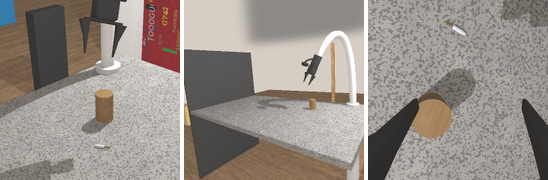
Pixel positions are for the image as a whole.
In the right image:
How far do I shift left or right to line up with the cylinder, in inches?
Answer:
Left: 2in
Forward distance along the approach axis, fingertips to the cylinder, in inches?
Answer:
About 4in
The plug: offset from the fingertips, in the hand frame, in inches?
Answer:
Left: 1in, then up: 0in, then forward: 8in
